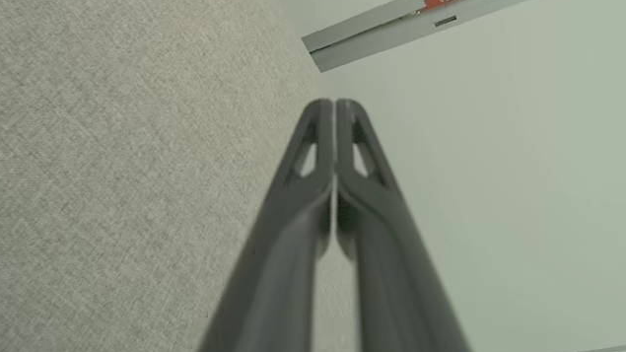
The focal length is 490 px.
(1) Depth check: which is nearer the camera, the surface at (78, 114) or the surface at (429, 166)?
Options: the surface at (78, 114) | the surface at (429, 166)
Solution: the surface at (78, 114)
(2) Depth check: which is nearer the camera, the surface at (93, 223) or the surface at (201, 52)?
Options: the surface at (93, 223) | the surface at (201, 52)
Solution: the surface at (93, 223)
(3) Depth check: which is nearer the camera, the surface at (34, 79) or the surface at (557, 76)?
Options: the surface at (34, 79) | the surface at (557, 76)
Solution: the surface at (34, 79)
